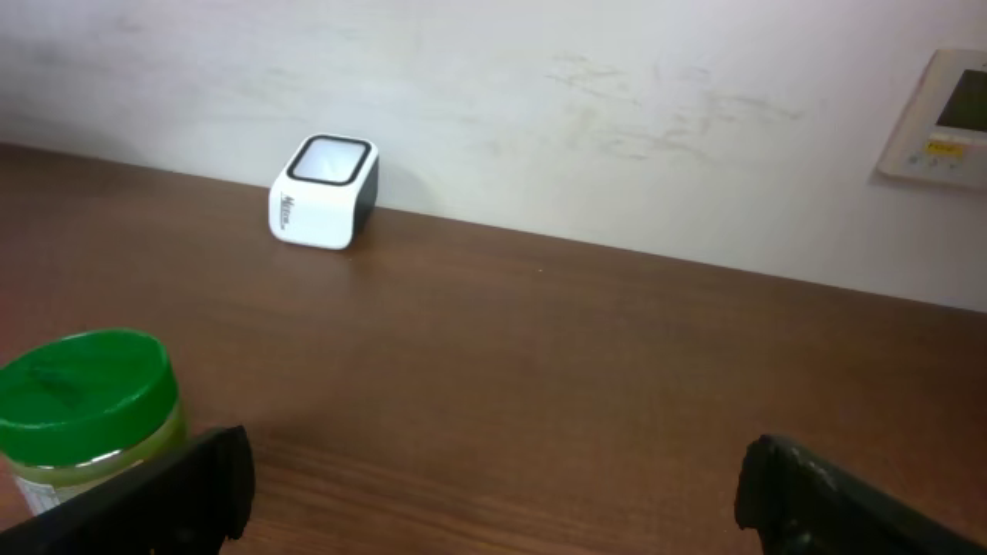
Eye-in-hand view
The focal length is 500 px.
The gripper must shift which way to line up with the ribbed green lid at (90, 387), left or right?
I'm going with left.
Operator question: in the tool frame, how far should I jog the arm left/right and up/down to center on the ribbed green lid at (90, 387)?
It's 17.5 cm left and 6.3 cm down in the gripper's frame.
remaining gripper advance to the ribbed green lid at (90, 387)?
10.4 cm forward.
